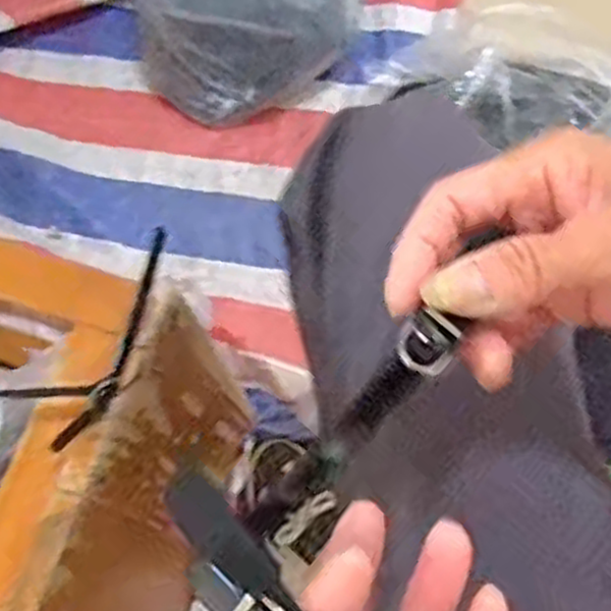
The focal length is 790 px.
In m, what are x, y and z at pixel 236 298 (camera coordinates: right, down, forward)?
(-0.068, -0.008, 0.785)

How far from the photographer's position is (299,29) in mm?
772

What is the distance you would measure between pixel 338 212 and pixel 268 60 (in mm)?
448

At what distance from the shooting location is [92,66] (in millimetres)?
893

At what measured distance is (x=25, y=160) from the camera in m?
0.85

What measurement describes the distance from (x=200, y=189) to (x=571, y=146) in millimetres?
617

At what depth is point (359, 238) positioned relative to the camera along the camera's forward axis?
15.52 inches

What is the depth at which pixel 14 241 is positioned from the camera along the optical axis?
807 millimetres

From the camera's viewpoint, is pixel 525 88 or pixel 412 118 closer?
pixel 412 118

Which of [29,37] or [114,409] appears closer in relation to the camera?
[114,409]

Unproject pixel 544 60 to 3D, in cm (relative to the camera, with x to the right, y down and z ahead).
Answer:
(22.8, -23.3, 73.2)

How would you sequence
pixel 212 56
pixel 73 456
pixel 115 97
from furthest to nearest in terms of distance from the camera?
pixel 115 97 > pixel 212 56 > pixel 73 456

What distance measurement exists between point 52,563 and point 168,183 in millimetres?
511

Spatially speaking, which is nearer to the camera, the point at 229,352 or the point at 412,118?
the point at 412,118

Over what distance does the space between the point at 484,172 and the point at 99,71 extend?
73.1 cm

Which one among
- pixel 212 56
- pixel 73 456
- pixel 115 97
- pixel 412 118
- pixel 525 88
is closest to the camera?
pixel 412 118

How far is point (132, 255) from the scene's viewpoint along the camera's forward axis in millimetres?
818

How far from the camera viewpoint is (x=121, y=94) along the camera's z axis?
0.88 m

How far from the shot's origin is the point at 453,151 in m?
0.37

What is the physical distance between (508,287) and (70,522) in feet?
0.89

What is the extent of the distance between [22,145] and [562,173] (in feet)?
2.40

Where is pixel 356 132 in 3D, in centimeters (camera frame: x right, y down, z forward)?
(2.5, -8.5, 38.3)

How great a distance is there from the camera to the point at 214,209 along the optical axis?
2.733ft
